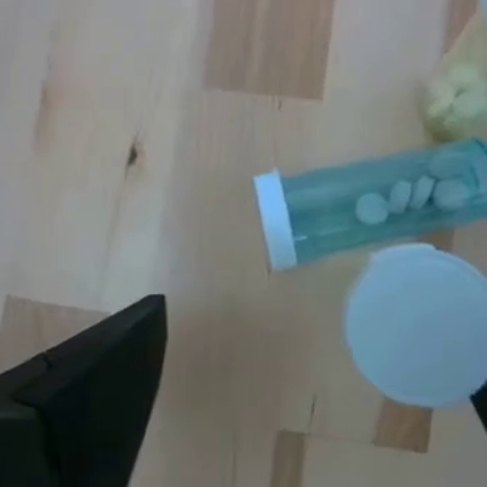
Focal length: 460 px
When the teal bottle @ (383, 217) is moved to the white-capped yellowish bottle @ (426, 327), is the motion up or down in the image? -> down
Taking the white-capped yellowish bottle @ (426, 327) as the reference, is the teal bottle @ (383, 217) farther or closer from the camera's point of view? -> farther
To avoid a collision with the white-capped yellowish bottle @ (426, 327), should the gripper sidestep left or right? -> left
Does the teal bottle @ (383, 217) sit left of your fingertips? (Y/N) -> N
